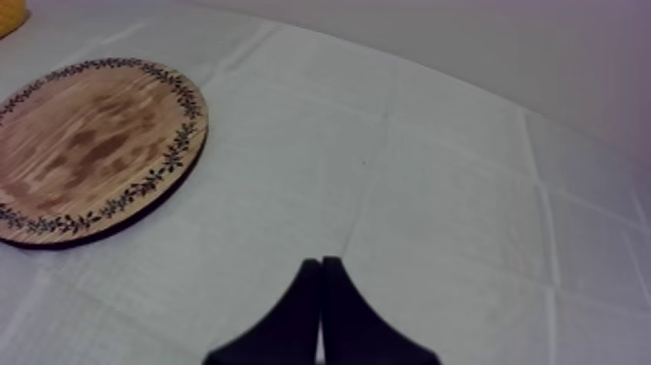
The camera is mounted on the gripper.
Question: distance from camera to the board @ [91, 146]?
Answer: About 325 mm

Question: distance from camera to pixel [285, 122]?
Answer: About 419 mm

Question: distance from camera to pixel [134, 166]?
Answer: About 319 mm

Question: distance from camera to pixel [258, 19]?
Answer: About 590 mm

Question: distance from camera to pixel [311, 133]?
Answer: About 417 mm

